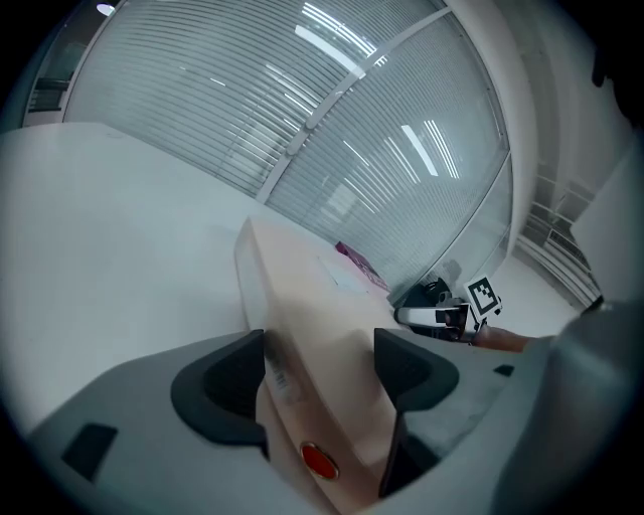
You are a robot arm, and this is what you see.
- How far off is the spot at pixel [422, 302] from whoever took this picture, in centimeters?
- 89.8 cm
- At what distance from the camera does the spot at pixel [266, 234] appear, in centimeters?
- 13.3 cm
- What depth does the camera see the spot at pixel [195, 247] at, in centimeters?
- 17.3 cm
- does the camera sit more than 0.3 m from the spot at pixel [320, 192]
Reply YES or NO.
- YES
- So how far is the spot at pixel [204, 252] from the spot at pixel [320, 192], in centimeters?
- 43.8 cm
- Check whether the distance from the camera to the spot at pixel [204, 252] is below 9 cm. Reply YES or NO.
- NO
